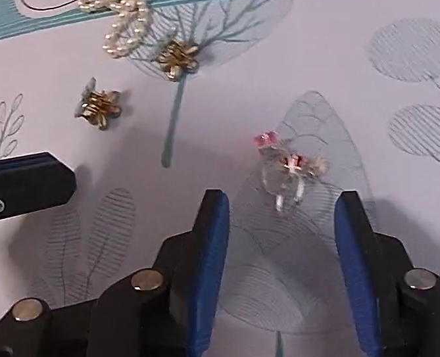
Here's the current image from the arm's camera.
### In this picture, how far from the camera is the spot at pixel <300, 302>?
130 mm

### What's the distance from my viewpoint to the spot at pixel <217, 215>?
110 mm

### Estimate the depth separation of the spot at pixel <262, 315> relative to the spot at pixel <410, 342>.
67 mm

